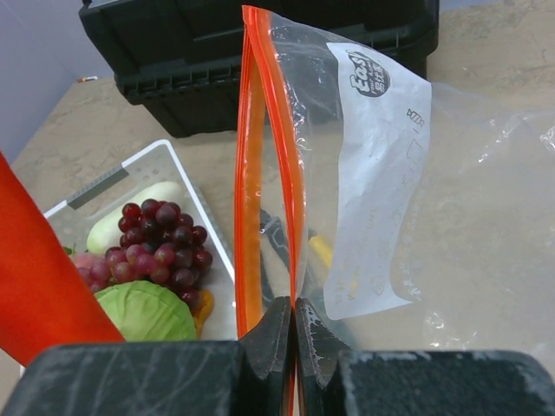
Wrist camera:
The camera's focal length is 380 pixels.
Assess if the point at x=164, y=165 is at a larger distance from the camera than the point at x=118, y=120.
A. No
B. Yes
A
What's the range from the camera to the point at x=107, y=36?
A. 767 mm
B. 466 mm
B
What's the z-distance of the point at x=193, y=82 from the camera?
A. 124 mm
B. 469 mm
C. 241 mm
B
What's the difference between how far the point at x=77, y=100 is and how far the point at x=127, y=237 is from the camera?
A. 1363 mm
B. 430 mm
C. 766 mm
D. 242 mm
B
